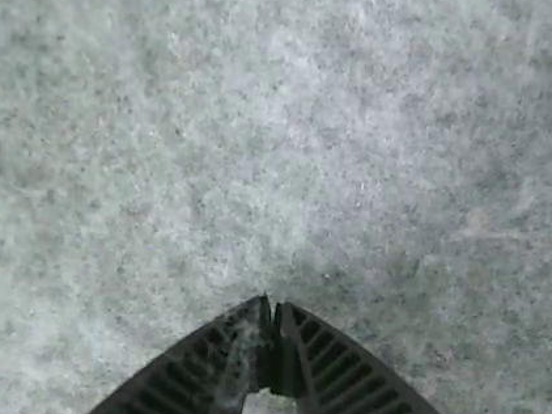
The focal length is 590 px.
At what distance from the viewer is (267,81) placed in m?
0.152

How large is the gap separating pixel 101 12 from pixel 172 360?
0.090 m

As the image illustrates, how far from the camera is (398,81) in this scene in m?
0.155

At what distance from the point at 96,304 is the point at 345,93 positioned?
81 millimetres

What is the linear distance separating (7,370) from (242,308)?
0.059m

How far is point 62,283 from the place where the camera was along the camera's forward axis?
14.3cm

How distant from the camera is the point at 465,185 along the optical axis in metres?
0.154

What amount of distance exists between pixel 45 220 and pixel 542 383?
13.2cm

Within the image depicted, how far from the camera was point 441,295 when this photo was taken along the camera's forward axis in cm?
15.0

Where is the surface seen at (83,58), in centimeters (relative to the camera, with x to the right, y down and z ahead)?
(-4.7, -3.6, 14.8)

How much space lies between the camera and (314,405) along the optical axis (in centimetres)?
9.7

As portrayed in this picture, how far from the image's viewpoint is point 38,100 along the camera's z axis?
14.6 cm

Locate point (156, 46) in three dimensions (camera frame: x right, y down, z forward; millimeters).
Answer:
(-30, -40, 150)

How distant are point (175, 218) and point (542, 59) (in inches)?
4.20

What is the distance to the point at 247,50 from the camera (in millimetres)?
152

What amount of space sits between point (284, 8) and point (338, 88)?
0.97 inches

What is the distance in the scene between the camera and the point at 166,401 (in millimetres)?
94

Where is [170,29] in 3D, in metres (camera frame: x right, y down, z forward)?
(-0.026, -0.044, 0.151)
